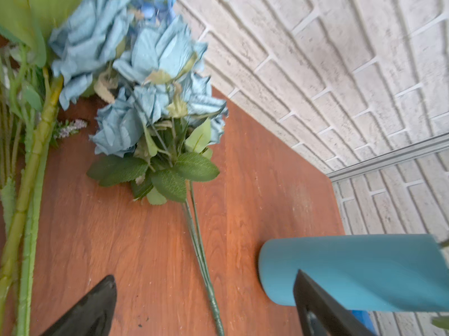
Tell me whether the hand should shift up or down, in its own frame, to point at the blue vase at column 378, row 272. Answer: down
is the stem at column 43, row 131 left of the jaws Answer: Yes
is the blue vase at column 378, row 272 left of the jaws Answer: No
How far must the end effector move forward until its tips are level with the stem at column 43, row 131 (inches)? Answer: 3.7
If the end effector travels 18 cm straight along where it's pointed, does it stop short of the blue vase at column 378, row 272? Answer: No
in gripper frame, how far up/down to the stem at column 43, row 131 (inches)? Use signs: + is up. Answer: 1.9
